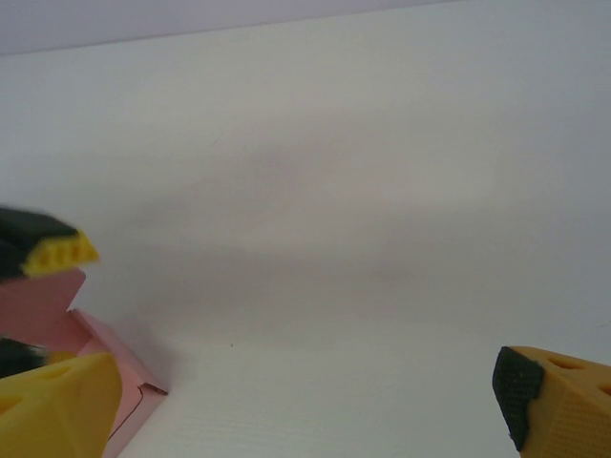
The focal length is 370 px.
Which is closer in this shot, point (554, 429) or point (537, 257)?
point (554, 429)

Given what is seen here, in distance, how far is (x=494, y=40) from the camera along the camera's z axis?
1.398ft

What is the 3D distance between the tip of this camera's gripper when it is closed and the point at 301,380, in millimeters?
206

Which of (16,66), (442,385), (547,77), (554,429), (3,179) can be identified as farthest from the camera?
(16,66)

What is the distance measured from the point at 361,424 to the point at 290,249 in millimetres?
152

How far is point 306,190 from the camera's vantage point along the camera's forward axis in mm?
370

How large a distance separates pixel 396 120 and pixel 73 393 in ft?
1.237

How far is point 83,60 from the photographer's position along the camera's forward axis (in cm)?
57.4

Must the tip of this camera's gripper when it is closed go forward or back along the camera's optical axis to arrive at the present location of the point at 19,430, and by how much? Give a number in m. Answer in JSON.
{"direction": "back", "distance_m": 0.031}

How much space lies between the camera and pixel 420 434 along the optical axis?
0.825 feet

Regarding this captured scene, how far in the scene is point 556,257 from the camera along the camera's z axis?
0.293 m

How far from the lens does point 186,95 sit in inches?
18.92

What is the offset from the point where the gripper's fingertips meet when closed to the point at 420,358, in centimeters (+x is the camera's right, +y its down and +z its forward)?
(8.3, 6.1, 18.2)

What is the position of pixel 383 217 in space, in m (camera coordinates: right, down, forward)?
(0.069, -0.010, 0.340)

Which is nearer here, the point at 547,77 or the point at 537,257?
the point at 537,257

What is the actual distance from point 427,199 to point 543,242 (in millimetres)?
99

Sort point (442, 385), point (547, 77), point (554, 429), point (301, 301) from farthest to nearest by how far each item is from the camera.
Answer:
point (547, 77)
point (301, 301)
point (442, 385)
point (554, 429)

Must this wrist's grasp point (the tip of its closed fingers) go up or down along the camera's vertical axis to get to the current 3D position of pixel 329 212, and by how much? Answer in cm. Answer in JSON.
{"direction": "up", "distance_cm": 5.1}

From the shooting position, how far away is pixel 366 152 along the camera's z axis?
0.380 m

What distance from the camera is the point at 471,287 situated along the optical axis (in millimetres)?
294

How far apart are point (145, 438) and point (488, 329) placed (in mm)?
273

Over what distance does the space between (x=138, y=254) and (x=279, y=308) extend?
0.524 ft

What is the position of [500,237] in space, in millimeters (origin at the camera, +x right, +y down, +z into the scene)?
(161, 7, 310)

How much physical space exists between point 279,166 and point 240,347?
186mm

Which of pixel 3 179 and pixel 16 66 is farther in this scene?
pixel 16 66

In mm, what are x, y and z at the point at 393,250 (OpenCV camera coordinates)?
(74, 19, 322)

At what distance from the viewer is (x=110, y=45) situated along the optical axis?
580 millimetres
